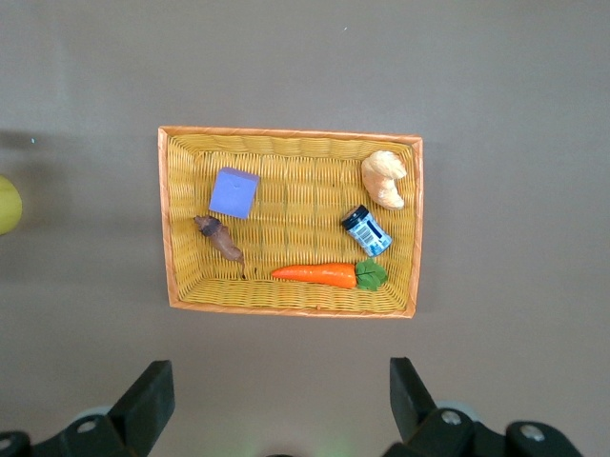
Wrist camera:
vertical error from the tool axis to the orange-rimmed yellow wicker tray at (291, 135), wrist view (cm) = 15.2 up
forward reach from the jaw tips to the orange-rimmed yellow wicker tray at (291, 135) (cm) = 38.9
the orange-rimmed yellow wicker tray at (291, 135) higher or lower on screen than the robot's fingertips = higher
